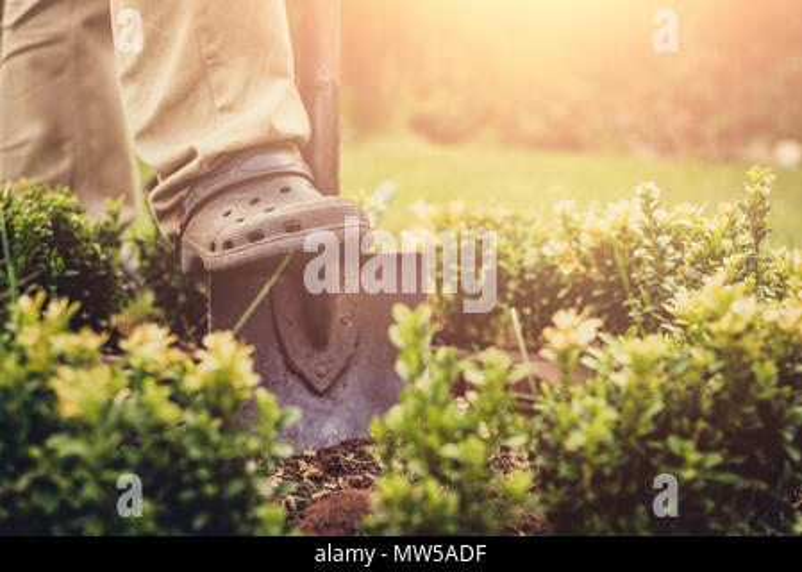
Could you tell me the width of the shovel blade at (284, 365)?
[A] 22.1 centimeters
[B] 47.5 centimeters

A

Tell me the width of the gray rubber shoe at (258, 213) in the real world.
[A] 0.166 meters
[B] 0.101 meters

B

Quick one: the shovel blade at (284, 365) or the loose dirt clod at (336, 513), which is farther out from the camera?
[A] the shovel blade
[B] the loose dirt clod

A

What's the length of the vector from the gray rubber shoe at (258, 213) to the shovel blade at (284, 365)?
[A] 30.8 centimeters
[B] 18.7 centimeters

B

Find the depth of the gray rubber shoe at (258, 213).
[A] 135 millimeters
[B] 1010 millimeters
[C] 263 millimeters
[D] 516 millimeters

B

